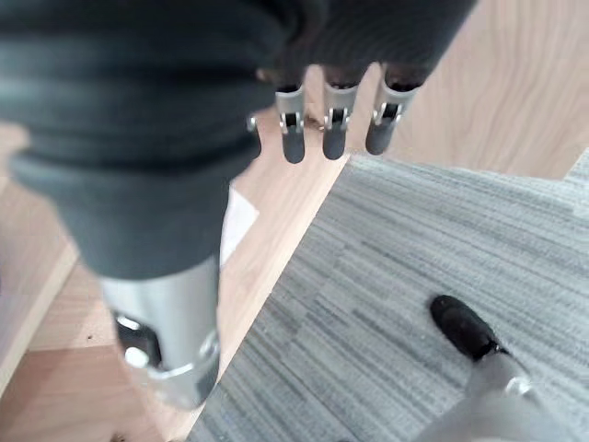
Prompt: Where along the depth axis is the spot at pixel (x=431, y=398), counting from the camera? In cm, please. Use a full sentence.
Response: The spot at pixel (x=431, y=398) sits 49.9 cm from the camera.

Prompt: How far apart, point to point, are the spot at pixel (x=463, y=353) and the spot at pixel (x=581, y=350)? In cm, please. Use a full sentence.
Response: Measured point to point, the spot at pixel (x=463, y=353) and the spot at pixel (x=581, y=350) are 16.7 cm apart.

Prompt: At what distance from the camera does the spot at pixel (x=487, y=36) appear? In cm, please. Use a full sentence.
Response: From the lens, the spot at pixel (x=487, y=36) is about 30.7 cm away.

Prompt: Measure how far the spot at pixel (x=400, y=113) and the spot at pixel (x=112, y=367) are from each other. In cm, please. Use a full sentence.
Response: Measured point to point, the spot at pixel (x=400, y=113) and the spot at pixel (x=112, y=367) are 70.4 cm apart.

Prompt: Is the spot at pixel (x=42, y=246) further back in the scene than the spot at pixel (x=581, y=350)?
Response: No.

